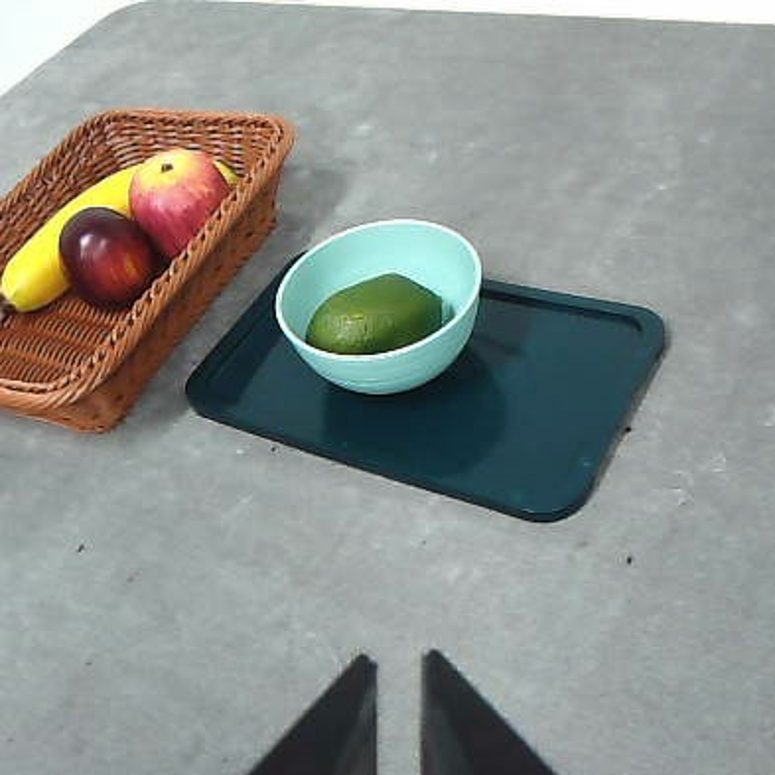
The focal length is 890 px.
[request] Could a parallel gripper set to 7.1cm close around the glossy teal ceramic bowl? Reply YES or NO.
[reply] NO
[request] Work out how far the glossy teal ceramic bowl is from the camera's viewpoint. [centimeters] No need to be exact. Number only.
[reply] 49
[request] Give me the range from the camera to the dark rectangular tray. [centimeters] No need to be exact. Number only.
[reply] 50
